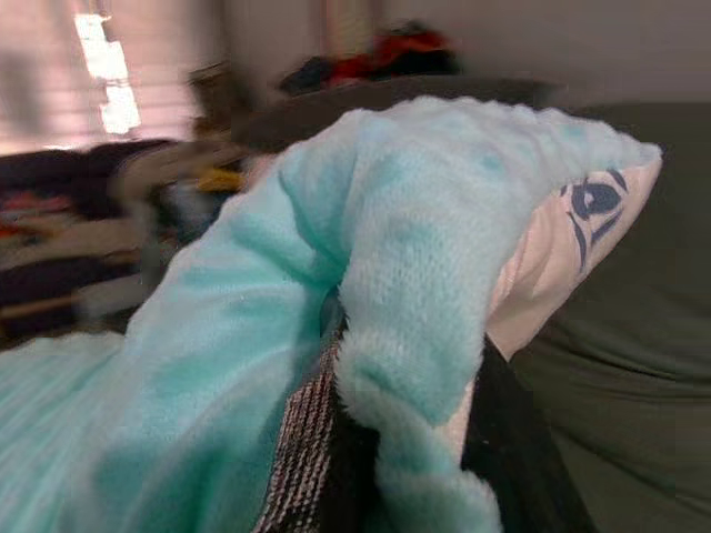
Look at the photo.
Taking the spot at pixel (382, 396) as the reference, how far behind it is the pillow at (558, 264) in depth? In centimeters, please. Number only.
8.2
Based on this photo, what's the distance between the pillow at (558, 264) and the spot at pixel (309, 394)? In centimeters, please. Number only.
10.7
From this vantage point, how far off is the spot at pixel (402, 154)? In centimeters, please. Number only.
8.3
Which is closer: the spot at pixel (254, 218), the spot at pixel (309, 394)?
spot at pixel (309, 394)
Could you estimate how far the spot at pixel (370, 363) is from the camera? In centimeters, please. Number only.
6.1
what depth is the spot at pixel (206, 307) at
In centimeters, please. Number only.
10.8
